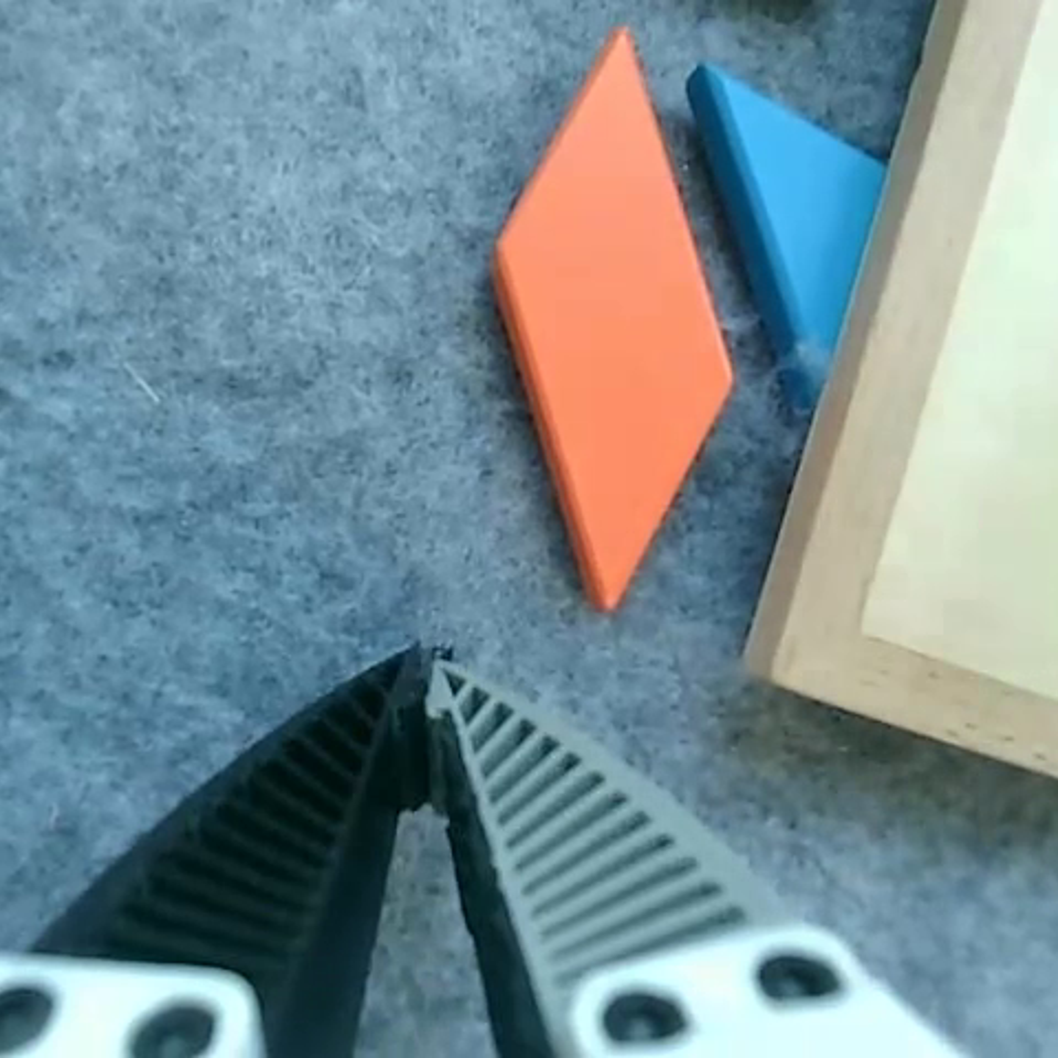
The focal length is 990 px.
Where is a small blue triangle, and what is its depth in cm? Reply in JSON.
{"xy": [794, 210], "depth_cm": 13.0}
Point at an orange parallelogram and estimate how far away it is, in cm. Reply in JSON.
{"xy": [616, 406], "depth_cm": 12.6}
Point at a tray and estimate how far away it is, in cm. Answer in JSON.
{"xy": [882, 441], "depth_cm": 12.2}
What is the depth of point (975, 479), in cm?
13.6
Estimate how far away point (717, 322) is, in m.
0.129
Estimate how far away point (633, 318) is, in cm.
12.7
